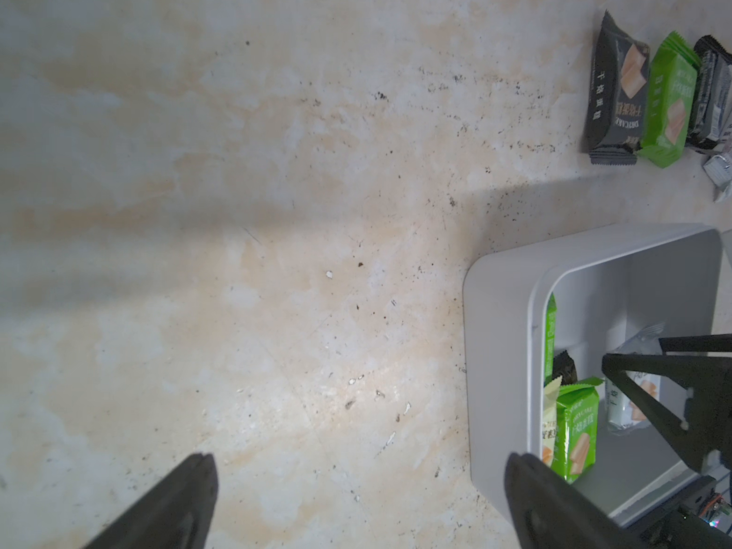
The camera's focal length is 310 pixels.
> If the picture were mirrored top-to-bottom, would the white packet at 626,419 then sit nearer the bottom edge than the dark packet at 619,72?
A. no B. yes
A.
> When packing items in order from the camera's right side to its left side, would the gripper be packed after the white packet at 626,419?
A. no B. yes
B.
> Scanning the camera image from right to left, does the white packet at 626,419 show up later than the gripper?
A. no B. yes
A.
> After turning the picture upside down, would the green packet at 676,64 end up nearer the bottom edge than the white packet at 626,419?
A. yes B. no
A.
